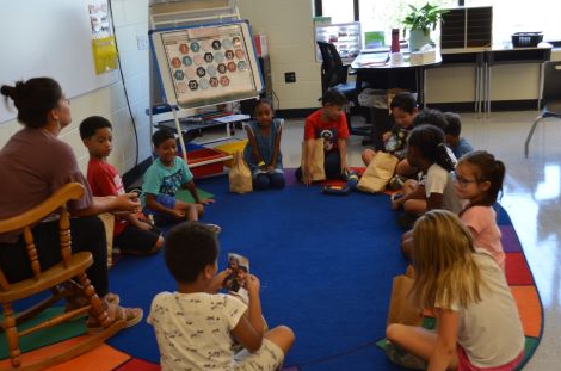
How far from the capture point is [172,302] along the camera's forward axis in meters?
2.05

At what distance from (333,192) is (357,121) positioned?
2789 mm

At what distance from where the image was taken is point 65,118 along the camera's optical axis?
271cm

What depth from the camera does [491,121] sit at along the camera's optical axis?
6.83 m

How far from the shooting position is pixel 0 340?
2834mm

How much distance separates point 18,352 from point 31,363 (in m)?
0.10

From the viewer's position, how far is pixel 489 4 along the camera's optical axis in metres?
7.33

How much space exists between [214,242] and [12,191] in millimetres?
966

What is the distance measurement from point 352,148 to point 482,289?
4003mm

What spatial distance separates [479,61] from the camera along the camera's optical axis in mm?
6977

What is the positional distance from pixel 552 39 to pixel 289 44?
2888mm

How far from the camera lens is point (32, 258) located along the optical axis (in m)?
2.45

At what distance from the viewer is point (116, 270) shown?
11.6 feet

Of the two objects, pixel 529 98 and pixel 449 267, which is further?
pixel 529 98

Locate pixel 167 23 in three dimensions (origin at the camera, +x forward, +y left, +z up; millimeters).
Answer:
(5479, 953, 1370)

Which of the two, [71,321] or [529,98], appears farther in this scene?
[529,98]

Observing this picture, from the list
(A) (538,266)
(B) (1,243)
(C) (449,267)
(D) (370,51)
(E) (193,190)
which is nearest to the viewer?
(C) (449,267)

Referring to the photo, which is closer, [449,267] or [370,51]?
[449,267]

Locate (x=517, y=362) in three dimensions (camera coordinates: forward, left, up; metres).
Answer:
(2.37, -0.85, -0.64)

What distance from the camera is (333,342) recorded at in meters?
2.65

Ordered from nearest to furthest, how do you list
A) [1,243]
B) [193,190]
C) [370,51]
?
1. [1,243]
2. [193,190]
3. [370,51]

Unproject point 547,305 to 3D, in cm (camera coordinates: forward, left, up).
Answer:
(291, -117, -53)

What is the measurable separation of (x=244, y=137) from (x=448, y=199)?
3076 mm
